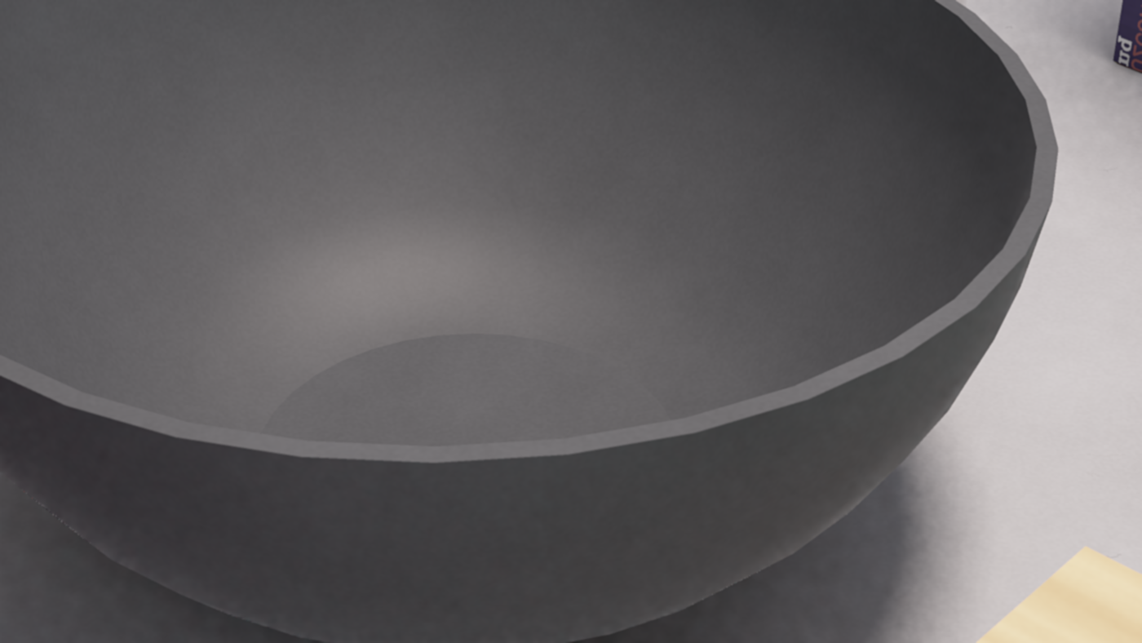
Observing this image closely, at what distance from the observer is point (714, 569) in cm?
26.6

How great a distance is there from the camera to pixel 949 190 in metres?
0.330

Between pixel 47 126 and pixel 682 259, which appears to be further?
pixel 682 259

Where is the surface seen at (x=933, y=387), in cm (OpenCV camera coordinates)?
(4.6, 0.8, 26.5)

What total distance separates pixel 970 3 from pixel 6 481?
261 mm

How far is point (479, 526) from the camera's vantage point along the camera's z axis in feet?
0.794

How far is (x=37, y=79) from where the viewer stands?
34.5 cm

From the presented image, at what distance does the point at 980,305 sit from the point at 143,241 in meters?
0.156

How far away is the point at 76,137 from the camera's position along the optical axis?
35.1 cm

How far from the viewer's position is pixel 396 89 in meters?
0.383

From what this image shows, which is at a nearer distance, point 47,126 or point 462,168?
point 47,126

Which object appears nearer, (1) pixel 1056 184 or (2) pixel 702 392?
(2) pixel 702 392

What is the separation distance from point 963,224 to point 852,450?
75 millimetres

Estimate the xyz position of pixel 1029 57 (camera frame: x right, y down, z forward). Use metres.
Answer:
(0.103, -0.059, 0.470)

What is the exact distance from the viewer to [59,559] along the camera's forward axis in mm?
324

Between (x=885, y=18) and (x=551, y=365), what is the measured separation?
3.20 inches

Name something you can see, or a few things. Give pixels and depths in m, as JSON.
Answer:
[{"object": "bowl", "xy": [493, 290], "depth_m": 0.376}]

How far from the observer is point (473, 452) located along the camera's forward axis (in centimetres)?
23.5
